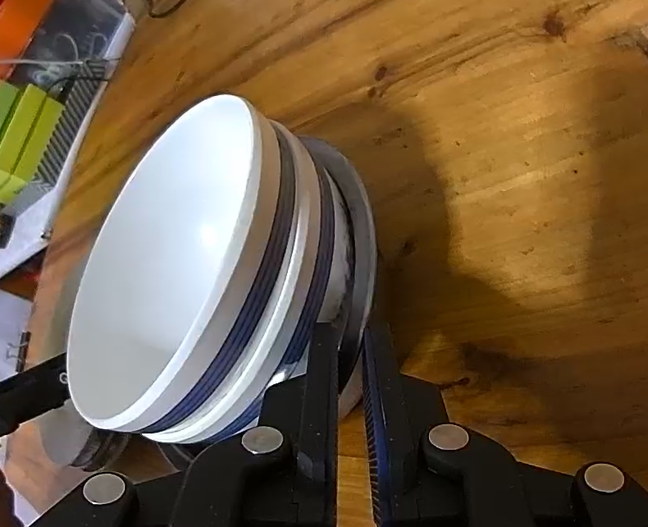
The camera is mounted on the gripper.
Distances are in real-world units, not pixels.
What is the distance between pixel (x=277, y=423) and pixel (x=519, y=132), measured point to point?
=> 13.2 cm
In three-dimensional space, how far apart are pixel (x=141, y=170) and pixel (x=148, y=222)?
=> 2.1 cm
Pick the nearer of pixel (x=77, y=84) and pixel (x=429, y=158).
=> Pixel (x=429, y=158)
